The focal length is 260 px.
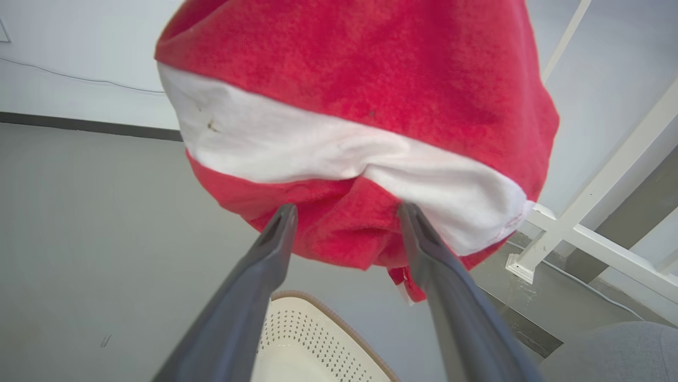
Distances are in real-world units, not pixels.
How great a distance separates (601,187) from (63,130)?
157.8 cm

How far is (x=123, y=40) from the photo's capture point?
31.46 inches

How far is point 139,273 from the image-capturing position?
1.827ft

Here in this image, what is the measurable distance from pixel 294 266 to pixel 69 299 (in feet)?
1.487

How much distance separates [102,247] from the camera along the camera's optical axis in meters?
0.581

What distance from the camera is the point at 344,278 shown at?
0.658 m

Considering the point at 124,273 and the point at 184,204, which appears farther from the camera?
the point at 184,204

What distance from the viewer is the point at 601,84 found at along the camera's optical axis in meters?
0.638

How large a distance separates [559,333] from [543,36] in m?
0.758

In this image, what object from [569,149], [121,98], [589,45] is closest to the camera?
[589,45]

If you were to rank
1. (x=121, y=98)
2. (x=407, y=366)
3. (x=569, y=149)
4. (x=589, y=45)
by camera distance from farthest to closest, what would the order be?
(x=121, y=98), (x=569, y=149), (x=589, y=45), (x=407, y=366)

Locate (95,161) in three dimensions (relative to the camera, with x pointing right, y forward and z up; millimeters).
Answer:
(-768, 790, 92)

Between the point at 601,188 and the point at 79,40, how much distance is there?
1.447 metres

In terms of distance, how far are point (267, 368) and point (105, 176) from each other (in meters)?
0.734

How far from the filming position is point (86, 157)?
79.1cm

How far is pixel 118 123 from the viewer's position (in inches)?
37.16

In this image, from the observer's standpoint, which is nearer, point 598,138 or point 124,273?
point 124,273

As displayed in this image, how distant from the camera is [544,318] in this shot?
0.589m

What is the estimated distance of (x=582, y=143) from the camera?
0.707m

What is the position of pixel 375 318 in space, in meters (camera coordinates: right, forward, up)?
(0.086, 0.592, -0.294)

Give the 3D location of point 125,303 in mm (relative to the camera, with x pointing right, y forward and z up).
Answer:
(-425, 502, -227)

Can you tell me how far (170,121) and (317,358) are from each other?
99.0 cm

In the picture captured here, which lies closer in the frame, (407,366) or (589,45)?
(407,366)
